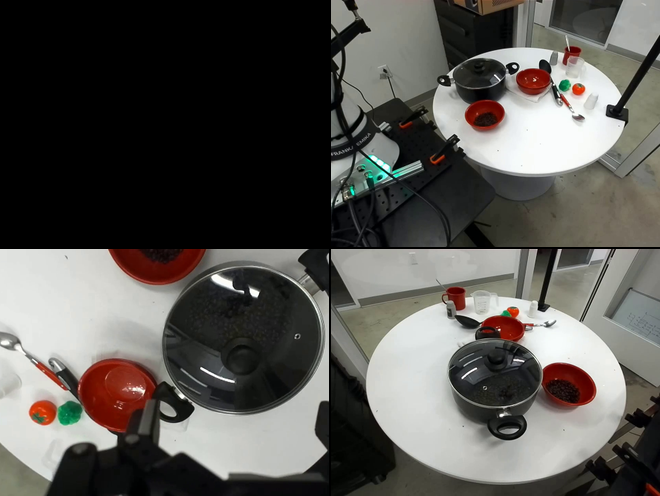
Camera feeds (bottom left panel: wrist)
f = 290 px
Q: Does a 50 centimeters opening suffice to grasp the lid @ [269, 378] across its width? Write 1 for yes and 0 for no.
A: 1
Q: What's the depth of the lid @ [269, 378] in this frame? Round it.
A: 20 inches
